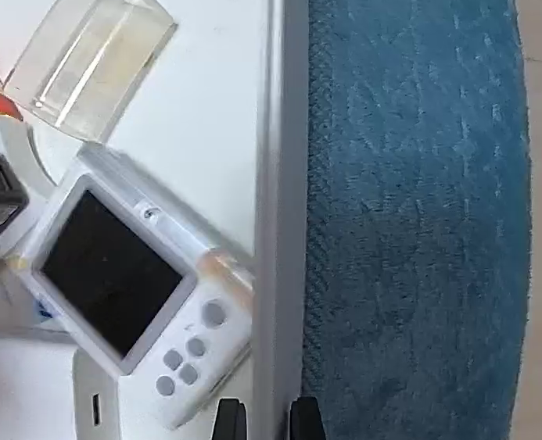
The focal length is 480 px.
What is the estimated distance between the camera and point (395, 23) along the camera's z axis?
0.17 m

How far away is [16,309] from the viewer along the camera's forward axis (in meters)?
0.19

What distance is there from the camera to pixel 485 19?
158 millimetres

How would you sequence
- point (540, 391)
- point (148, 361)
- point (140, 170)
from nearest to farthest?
point (148, 361)
point (140, 170)
point (540, 391)

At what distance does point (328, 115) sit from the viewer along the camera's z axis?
16.7 cm

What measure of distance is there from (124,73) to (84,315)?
98 millimetres

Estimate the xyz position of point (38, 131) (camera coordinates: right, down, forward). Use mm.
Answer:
(-102, -42, 194)

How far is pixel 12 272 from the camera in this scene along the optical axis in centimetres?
18.8

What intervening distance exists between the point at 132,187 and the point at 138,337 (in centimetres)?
5.0

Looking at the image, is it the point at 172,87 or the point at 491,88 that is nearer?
the point at 491,88

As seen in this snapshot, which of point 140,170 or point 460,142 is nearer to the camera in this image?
point 460,142

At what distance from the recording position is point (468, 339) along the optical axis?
150 mm

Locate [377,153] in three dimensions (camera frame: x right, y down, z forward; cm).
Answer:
(3.6, -2.3, 16.2)

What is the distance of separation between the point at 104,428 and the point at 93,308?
0.05m

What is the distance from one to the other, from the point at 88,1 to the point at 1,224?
108 millimetres

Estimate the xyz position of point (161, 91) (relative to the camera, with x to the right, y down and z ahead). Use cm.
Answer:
(-4.2, -5.1, 18.2)

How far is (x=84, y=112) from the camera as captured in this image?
18.9 centimetres

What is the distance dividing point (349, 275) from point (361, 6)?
3.96 inches

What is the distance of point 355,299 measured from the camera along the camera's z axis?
15.9cm

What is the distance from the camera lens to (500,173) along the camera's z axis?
153 mm

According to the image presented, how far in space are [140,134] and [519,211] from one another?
0.14 metres

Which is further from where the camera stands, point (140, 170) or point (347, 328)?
point (140, 170)

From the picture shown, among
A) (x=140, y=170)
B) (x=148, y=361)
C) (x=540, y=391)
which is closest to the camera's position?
(x=148, y=361)
